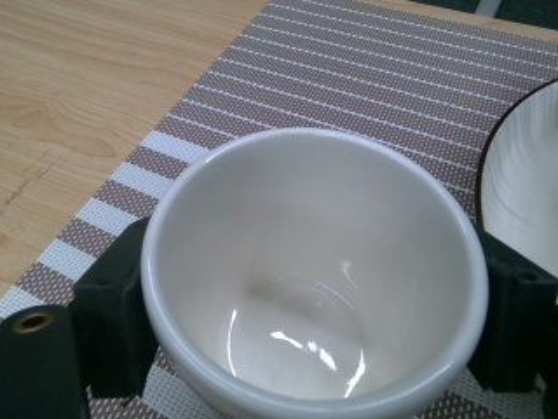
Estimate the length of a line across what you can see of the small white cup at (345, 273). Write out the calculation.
True size ≈ 6.4 cm
Endpoints: (142, 273), (485, 273)
Size in the image = 485 - 142 = 343 px
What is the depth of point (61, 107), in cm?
20.0
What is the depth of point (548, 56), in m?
0.21
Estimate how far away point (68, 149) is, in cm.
18.3
